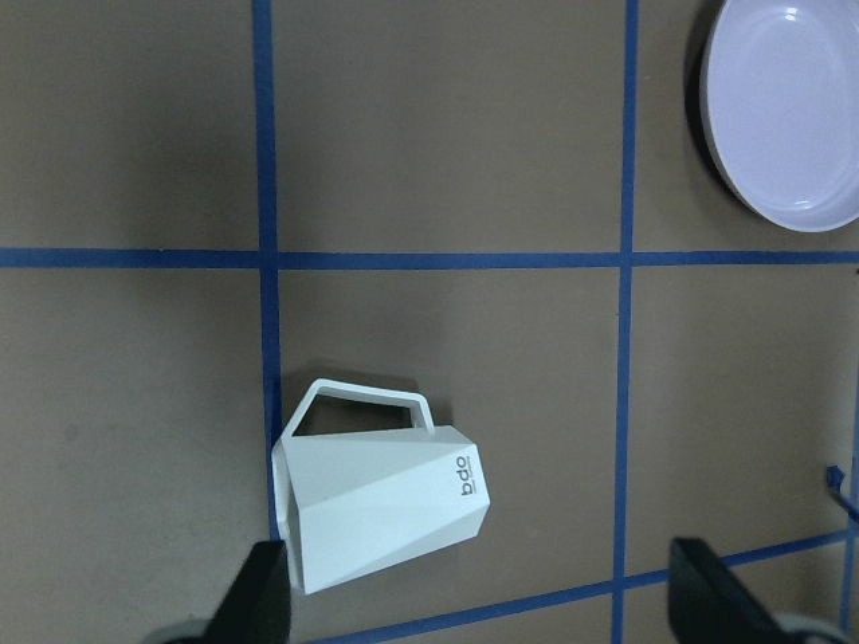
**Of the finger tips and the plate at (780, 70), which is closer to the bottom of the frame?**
the finger tips

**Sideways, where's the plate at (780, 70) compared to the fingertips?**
right by 9.4 inches

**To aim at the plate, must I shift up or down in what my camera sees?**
up

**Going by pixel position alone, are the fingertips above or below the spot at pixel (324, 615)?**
above

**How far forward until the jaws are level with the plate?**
~12.2 inches

